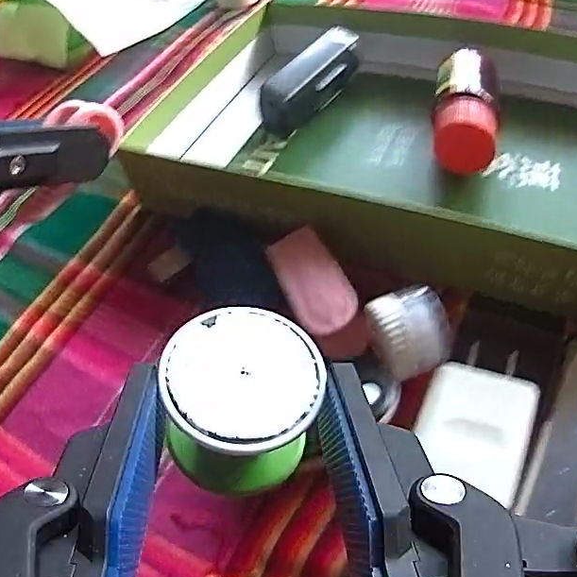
### Along the camera's axes, how far is it from the small white jar at (406, 324) to the white charger at (477, 428) in each of left/right, up/down and forward/back? [millimeters] Count right and down and forward as positive.
[15, 26, -23]

### Imagine someone sliding the pink case at (316, 286) over to the white charger. Right or left, in the image?
right

### To get to the white end cap at (244, 385), does the pink case at (316, 286) need to travel up or down in the frame?
down

### Is the white end cap at (244, 385) less than 10 mm wide?
no

### When the small white jar is moved to the white end cap at (244, 385), does it go right or left in the photo?
left

### To be at the white end cap at (244, 385), must the pink case at (316, 286) go farther from the camera or closer to it?
closer

